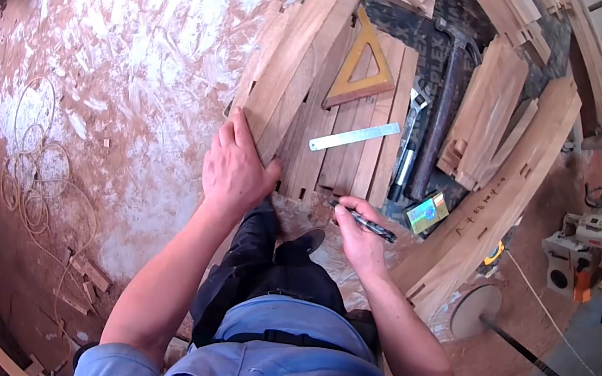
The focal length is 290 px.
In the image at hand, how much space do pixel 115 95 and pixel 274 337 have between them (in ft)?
4.46

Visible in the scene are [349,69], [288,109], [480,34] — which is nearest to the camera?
[288,109]

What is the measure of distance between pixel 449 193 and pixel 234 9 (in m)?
1.21

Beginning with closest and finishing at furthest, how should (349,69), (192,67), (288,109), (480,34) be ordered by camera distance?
(288,109) → (349,69) → (480,34) → (192,67)

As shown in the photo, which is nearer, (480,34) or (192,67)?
(480,34)

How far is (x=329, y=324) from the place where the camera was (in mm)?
373

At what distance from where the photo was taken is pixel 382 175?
0.51m

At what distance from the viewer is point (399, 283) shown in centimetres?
53.3

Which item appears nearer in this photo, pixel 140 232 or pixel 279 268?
pixel 279 268

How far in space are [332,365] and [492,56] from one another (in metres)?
0.65

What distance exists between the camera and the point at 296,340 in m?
0.33

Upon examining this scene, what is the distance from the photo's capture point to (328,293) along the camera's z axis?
0.56m

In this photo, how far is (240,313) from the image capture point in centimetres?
39.5

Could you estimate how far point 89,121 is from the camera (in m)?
1.15

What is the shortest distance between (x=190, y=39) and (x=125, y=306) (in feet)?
4.08

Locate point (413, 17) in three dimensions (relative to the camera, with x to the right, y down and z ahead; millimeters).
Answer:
(255, -374, 517)

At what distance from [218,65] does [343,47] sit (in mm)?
878

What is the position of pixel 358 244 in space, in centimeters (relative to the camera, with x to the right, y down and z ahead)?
(8.2, 8.2, 39.8)

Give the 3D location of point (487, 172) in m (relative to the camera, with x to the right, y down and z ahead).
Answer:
(0.413, -0.026, 0.535)

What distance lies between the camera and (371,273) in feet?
1.30

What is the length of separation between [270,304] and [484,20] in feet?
2.67

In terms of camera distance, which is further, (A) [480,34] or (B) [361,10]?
(A) [480,34]

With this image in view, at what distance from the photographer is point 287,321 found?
36.0 cm
